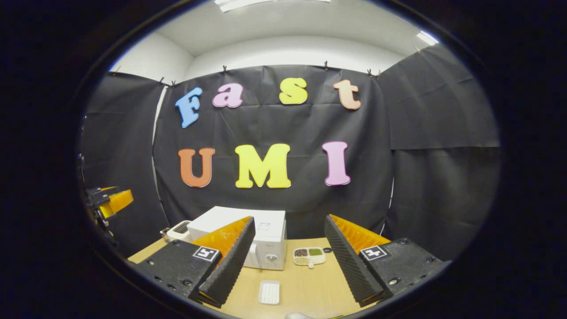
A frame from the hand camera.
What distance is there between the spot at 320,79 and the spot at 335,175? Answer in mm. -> Best guess: 815 mm.
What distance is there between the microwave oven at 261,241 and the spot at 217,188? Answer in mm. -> Best guess: 616 mm.
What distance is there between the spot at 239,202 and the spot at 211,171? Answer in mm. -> Best guess: 316 mm.
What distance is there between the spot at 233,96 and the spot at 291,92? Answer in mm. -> Best guess: 418 mm.
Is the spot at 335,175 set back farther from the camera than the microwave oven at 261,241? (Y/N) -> Y
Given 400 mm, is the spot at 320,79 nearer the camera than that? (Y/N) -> N
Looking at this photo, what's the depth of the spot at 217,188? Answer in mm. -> Roughly 902 mm from the viewpoint.
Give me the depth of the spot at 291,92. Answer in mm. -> Looks like 893 mm.
